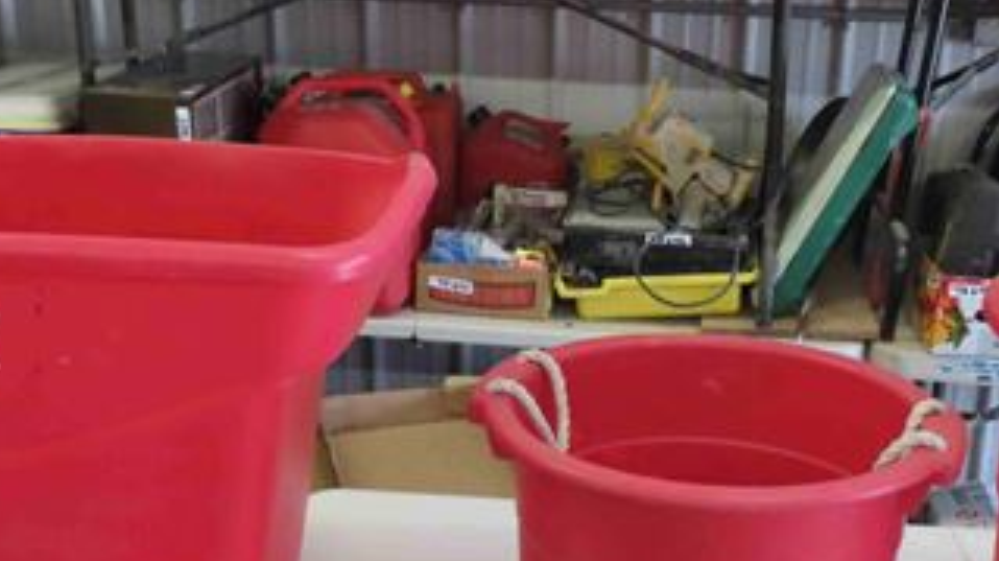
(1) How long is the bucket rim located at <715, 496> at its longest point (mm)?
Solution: It measures roughly 438mm.
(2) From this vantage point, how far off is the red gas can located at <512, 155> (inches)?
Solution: It's about 130.0in away.
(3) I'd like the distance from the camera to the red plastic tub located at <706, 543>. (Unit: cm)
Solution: Roughly 148.1cm from the viewpoint.
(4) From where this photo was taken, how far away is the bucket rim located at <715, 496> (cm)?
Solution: The bucket rim located at <715, 496> sits about 147.1cm away.
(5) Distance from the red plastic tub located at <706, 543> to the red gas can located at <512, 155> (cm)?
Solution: approx 192.9cm
